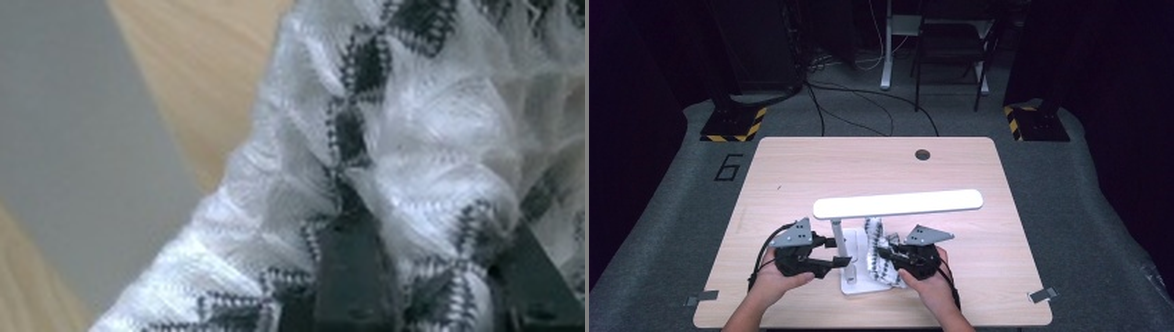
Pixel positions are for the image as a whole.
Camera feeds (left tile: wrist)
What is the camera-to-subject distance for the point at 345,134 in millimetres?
91

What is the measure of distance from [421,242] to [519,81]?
0.078 ft

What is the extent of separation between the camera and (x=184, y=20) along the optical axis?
1.389ft

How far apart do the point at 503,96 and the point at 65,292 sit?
22.2cm

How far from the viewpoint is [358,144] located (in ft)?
0.30

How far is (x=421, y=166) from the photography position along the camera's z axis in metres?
0.09

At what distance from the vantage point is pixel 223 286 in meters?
0.10

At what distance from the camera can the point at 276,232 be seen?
0.328ft

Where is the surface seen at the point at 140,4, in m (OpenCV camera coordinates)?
(-0.095, -0.102, 0.458)

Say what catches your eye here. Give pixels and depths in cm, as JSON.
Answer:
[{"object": "patterned cloth", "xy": [482, 49], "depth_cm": 8.3}]

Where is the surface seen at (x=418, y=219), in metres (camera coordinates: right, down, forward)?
(0.016, 0.007, 0.083)

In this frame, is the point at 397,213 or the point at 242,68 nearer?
the point at 397,213

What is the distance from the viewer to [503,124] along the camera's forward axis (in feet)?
0.28

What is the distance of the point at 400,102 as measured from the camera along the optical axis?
86mm

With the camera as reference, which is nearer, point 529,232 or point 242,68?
point 529,232

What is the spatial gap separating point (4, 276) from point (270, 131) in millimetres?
224

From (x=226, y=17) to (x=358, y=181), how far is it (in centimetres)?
33.6
